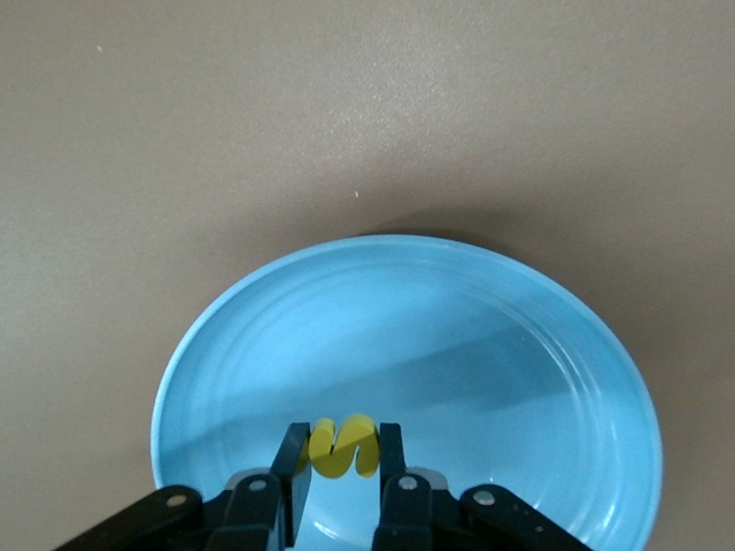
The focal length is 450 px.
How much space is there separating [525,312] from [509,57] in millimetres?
90

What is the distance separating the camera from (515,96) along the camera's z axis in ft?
0.516

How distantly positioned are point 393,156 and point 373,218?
24 millimetres

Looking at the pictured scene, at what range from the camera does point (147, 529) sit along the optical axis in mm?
98

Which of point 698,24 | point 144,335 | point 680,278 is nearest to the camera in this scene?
point 698,24

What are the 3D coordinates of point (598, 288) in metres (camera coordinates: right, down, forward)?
(0.088, 0.003, 0.171)

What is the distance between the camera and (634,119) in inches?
6.13

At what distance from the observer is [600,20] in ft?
0.489

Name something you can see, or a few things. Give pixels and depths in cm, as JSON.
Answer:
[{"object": "blue plate", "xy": [482, 346], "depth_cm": 17.3}]

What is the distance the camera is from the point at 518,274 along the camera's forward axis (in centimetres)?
15.0

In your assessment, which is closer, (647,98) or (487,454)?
(647,98)

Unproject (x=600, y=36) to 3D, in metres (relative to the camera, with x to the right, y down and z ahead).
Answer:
(0.078, -0.083, 0.150)

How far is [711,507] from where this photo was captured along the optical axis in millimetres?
191

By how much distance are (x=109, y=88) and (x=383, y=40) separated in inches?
4.14

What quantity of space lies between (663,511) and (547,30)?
20.3 cm

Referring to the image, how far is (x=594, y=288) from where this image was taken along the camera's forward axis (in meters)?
0.172

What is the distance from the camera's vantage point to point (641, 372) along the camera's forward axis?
0.178m

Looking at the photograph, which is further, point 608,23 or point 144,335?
point 144,335
